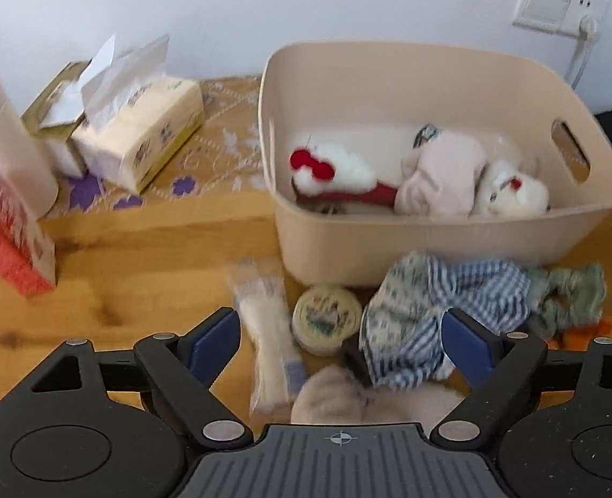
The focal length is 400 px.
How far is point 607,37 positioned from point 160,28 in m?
0.684

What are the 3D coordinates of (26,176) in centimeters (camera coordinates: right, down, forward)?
(-27.9, -6.4, 32.1)

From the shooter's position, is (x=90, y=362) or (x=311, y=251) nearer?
(x=90, y=362)

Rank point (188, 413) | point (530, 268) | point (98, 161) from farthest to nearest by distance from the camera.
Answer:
1. point (98, 161)
2. point (530, 268)
3. point (188, 413)

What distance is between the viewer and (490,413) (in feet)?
0.212

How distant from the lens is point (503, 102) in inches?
14.89

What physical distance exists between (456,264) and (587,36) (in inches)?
19.27

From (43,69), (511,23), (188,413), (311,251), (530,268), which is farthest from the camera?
(511,23)

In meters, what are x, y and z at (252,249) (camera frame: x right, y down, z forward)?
(-0.047, 0.001, 0.352)

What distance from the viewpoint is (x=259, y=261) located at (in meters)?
0.340

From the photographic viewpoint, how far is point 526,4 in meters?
0.408

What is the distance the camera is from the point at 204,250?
1.152 ft

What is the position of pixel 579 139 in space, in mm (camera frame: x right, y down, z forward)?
(261, -102, 308)

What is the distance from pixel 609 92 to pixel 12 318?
96.8 cm

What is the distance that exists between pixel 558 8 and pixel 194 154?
20.99 inches

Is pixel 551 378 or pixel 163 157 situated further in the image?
pixel 163 157

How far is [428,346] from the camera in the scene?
0.238 meters

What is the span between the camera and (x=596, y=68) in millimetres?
510

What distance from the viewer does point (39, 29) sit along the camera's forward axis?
1.170 feet

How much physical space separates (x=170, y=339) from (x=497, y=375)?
8.2 cm

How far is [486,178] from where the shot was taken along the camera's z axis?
31.3 centimetres

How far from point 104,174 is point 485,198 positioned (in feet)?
1.214

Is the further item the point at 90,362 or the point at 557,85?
the point at 557,85
